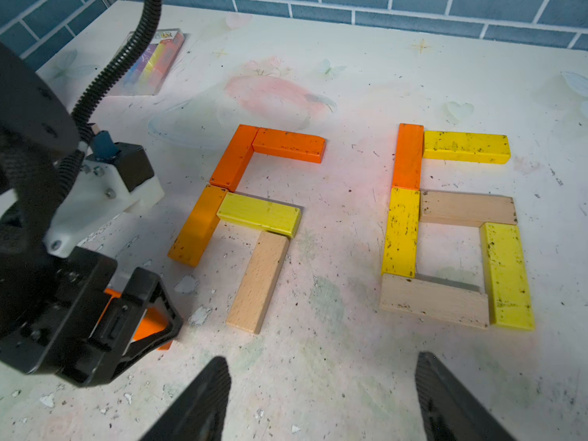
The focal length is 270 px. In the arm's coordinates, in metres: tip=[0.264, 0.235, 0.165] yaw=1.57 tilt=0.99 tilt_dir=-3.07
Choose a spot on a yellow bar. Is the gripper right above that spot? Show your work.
Yellow bar: pixel (399, 252)
Spot straight below the gripper: (337, 373)
Error right in the image ≈ 0.064 m
Error up in the image ≈ 0.094 m
Image right, in the arm's axes = (cos(yaw), sin(yaw)) = (cos(1.57), sin(1.57)) = (0.001, 1.000)
Image up, in the arm's axes = (-sin(yaw), cos(yaw)) = (-1.000, 0.001)
Move = error right · image right + error up · image up = 0.064 · (0.001, 1.000) + 0.094 · (-1.000, 0.001) = (-0.094, 0.064) m
New position = tip + move = (0.264, 0.235) + (-0.094, 0.064) = (0.170, 0.299) m
Distance to move = √((-0.094)² + 0.064²) = 0.114 m
Lined up (within 0.02 m)? 0.114 ≥ 0.02, so no
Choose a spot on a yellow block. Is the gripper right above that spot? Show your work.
Yellow block: pixel (507, 287)
Spot straight below the gripper: (337, 373)
Error right in the image ≈ 0.152 m
Error up in the image ≈ 0.061 m
Image right, in the arm's axes = (cos(yaw), sin(yaw)) = (cos(1.57), sin(1.57)) = (0.001, 1.000)
Image up, in the arm's axes = (-sin(yaw), cos(yaw)) = (-1.000, 0.001)
Move = error right · image right + error up · image up = 0.152 · (0.001, 1.000) + 0.061 · (-1.000, 0.001) = (-0.061, 0.152) m
New position = tip + move = (0.264, 0.235) + (-0.061, 0.152) = (0.203, 0.387) m
Distance to move = √((-0.061)² + 0.152²) = 0.164 m
Lined up (within 0.02 m)? 0.164 ≥ 0.02, so no
